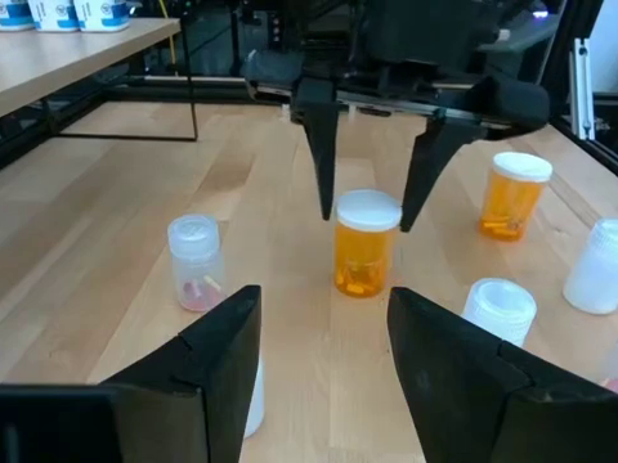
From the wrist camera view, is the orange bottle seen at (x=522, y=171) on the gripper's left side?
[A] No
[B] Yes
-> [A]
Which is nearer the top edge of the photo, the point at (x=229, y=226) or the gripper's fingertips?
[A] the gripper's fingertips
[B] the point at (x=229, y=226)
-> [B]
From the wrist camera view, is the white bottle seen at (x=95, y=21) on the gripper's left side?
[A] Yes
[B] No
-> [A]
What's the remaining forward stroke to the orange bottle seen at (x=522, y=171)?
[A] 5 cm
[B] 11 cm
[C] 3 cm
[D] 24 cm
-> [D]
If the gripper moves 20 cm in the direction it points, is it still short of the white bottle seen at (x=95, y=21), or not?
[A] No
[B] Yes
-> [B]
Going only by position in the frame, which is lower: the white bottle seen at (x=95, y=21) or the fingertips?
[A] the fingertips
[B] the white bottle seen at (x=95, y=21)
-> [A]
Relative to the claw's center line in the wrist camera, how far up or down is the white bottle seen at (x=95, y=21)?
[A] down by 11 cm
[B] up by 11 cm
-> [B]
